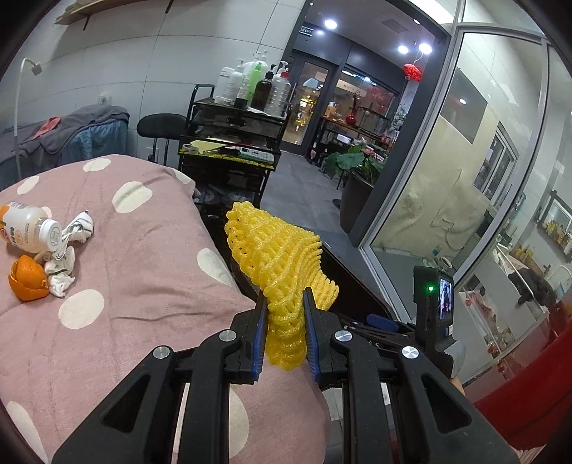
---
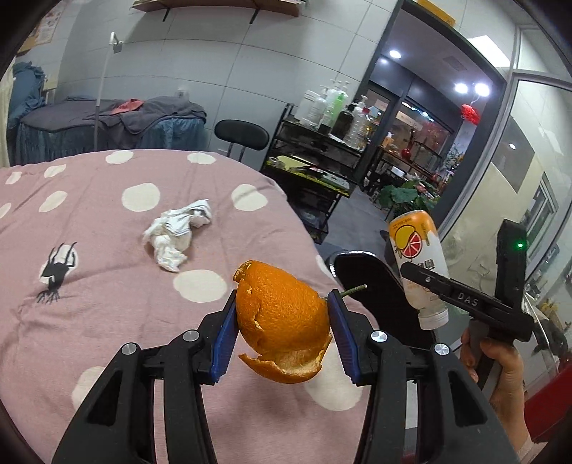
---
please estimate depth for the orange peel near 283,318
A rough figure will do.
Estimated at 0.1m.
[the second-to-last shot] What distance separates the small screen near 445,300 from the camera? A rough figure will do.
Close to 0.2m.
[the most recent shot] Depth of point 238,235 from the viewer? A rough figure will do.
Approximately 0.3m.
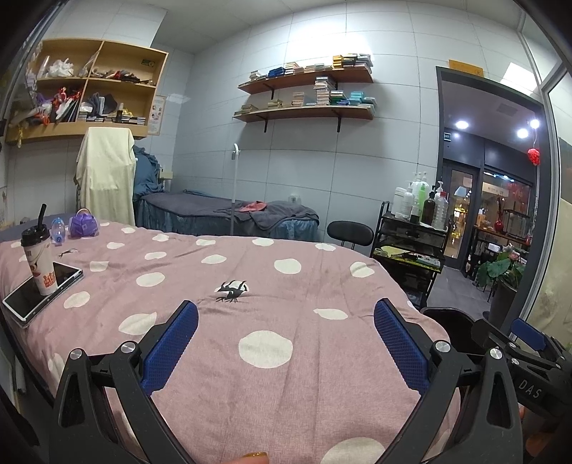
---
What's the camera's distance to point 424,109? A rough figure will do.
Estimated at 1.1m.
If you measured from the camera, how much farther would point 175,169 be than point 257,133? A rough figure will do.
Roughly 0.8m farther from the camera.
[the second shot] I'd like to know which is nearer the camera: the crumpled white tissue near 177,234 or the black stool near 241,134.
The crumpled white tissue sits closer.
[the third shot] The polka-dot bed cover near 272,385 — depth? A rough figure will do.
Maybe 0.2m.
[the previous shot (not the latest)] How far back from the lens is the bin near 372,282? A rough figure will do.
It's roughly 0.5m from the lens.
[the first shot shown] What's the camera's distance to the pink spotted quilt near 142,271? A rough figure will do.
0.2m from the camera.
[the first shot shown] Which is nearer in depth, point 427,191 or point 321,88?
Point 427,191 is in front.
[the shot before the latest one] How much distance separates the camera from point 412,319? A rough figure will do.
Roughly 0.4m from the viewpoint.
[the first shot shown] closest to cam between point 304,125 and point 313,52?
It's point 313,52.
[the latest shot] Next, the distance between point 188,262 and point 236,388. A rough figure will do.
Close to 0.4m.
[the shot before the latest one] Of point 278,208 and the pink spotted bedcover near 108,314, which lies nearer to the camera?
The pink spotted bedcover near 108,314 is nearer the lens.
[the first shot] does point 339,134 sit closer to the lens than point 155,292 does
No.
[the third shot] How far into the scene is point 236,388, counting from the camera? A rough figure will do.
Close to 0.2m.
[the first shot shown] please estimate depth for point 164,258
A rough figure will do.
Point 164,258 sits about 0.2m away.
